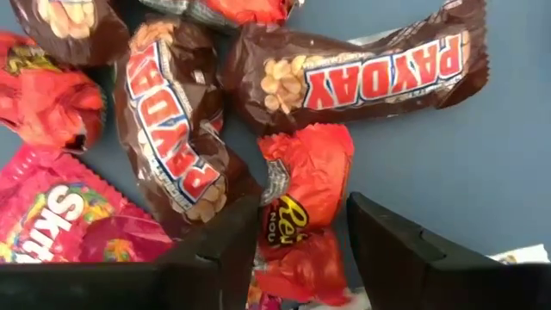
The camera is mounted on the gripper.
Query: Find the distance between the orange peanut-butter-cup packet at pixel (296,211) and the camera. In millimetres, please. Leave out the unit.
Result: 90
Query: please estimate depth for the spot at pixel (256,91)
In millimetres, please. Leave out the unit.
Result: 97
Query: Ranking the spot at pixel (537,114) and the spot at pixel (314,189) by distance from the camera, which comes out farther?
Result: spot at pixel (537,114)
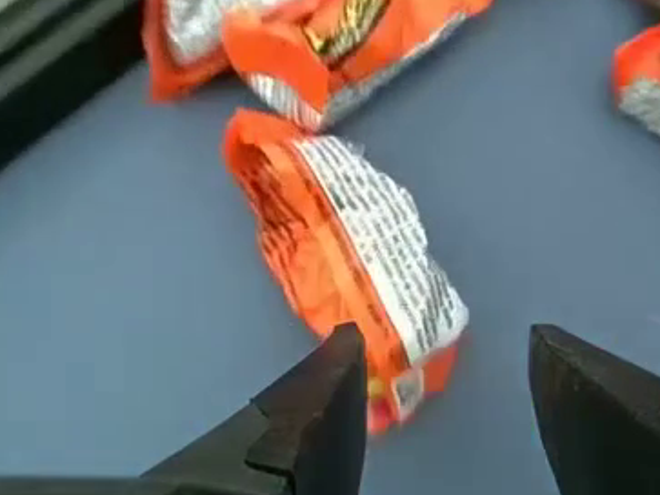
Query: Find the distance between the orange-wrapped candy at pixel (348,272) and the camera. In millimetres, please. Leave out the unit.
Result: 126
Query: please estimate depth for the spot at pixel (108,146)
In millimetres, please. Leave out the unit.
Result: 169
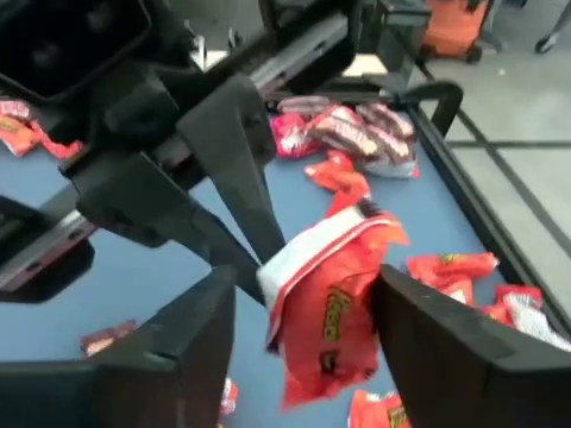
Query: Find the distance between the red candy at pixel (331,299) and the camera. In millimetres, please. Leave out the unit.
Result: 95
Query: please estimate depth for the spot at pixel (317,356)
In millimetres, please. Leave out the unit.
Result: 101
